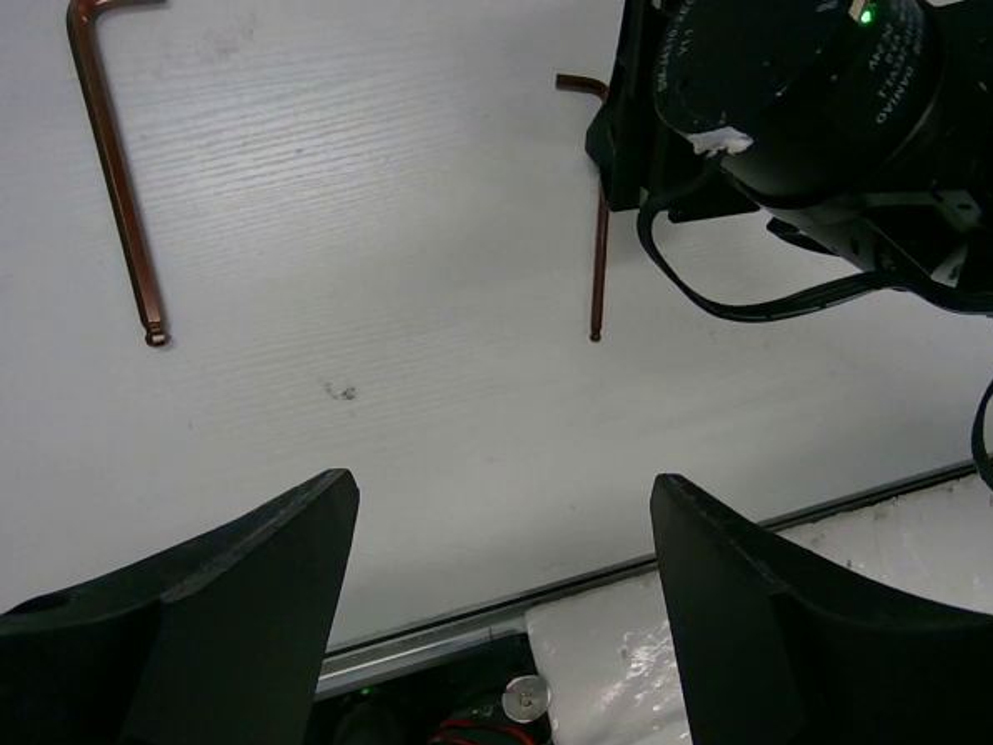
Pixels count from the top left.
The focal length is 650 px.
Is it wrong to say the longer hex key at x=150, y=304 isn't to the right of the thin hex key at x=563, y=82? Answer: No
If the two vertical halves of the frame changed places, would the longer hex key at x=150, y=304 be found to the left of the centre line? Answer: No
Which of the thin hex key at x=563, y=82 or the longer hex key at x=150, y=304 would a wiper moving upward from the image's bottom border reach sooner? Answer: The longer hex key
